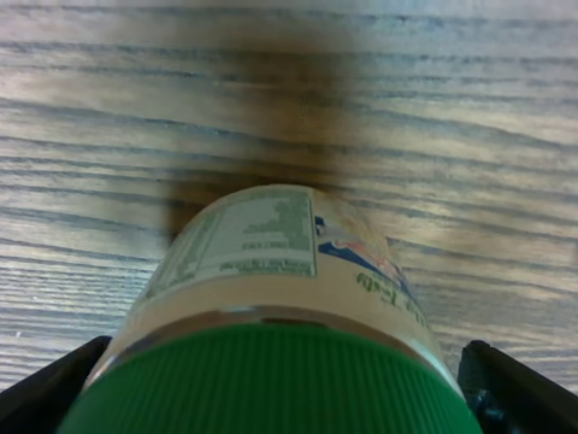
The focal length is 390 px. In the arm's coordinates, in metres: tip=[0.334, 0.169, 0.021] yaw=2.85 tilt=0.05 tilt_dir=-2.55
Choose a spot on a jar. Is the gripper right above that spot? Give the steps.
Jar: pixel (261, 261)
Spot straight below the gripper: (291, 295)
Gap right in the picture ≈ -0.007 m
Gap up in the picture ≈ 0.032 m
Picture right, in the arm's axes = (cos(yaw), sin(yaw)) = (cos(2.85), sin(2.85)) = (-0.958, 0.287)
Picture up, in the arm's axes = (-sin(yaw), cos(yaw)) = (-0.287, -0.958)
Move = gap right · picture right + gap up · picture up = -0.007 · (-0.958, 0.287) + 0.032 · (-0.287, -0.958) = (-0.002, -0.033) m
New position = tip + move = (0.334, 0.169) + (-0.002, -0.033) = (0.332, 0.136) m
Distance to move = √((-0.002)² + (-0.033)²) = 0.033 m
Lined up (within 0.02 m)? 0.033 ≥ 0.02, so no
